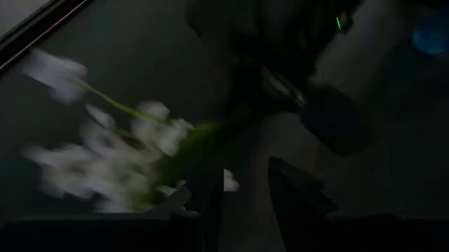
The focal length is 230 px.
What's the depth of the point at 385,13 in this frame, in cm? 46.0 centimetres, roughly.
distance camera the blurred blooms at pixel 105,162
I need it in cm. Maybe 31.6 centimetres.
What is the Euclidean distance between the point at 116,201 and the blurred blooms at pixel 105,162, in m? approx 0.058 metres
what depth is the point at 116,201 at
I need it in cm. About 29.9 centimetres.
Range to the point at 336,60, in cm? Its depth is about 40.8 centimetres.
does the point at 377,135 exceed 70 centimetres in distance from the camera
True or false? False.
